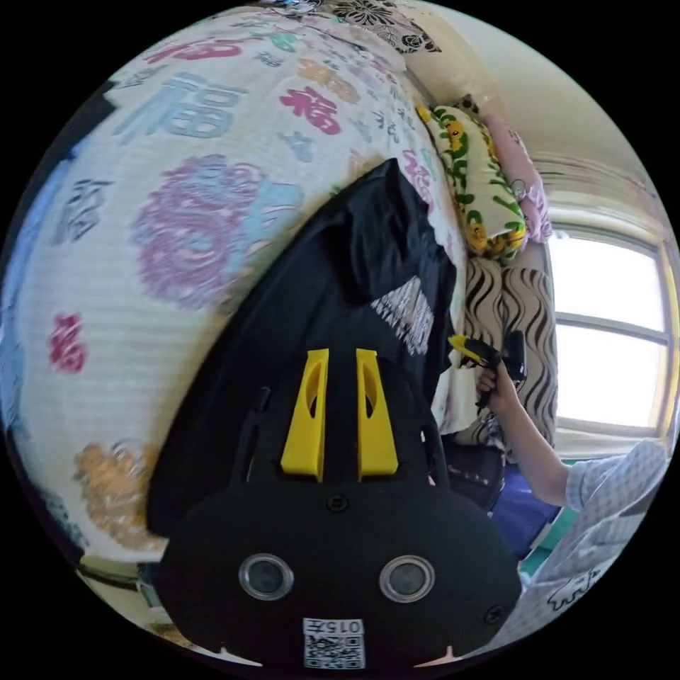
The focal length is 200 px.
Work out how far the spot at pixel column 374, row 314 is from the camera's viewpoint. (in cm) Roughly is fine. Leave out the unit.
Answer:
28
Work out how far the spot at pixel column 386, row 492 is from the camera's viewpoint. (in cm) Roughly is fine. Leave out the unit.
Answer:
5
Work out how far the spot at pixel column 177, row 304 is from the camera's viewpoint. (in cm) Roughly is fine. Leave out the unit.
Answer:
12
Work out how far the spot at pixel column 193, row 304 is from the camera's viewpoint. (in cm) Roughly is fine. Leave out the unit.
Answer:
13
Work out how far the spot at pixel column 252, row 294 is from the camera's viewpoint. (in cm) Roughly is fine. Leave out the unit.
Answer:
16
